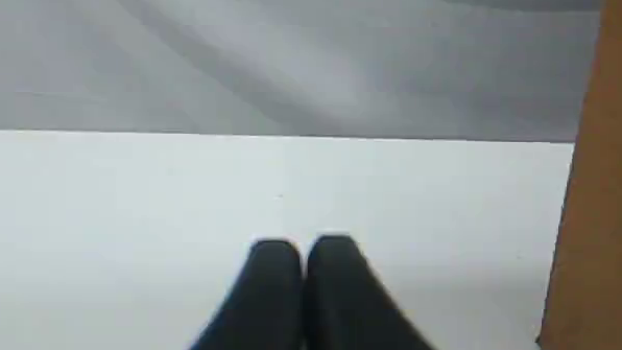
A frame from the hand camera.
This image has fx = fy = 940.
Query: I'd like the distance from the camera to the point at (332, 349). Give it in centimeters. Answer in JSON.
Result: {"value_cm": 9.0}
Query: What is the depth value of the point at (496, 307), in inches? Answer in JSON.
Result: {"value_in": 19.7}
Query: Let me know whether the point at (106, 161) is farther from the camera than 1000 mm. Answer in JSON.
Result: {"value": false}
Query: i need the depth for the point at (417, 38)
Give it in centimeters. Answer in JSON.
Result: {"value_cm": 127.5}
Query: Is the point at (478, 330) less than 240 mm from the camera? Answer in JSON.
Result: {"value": false}
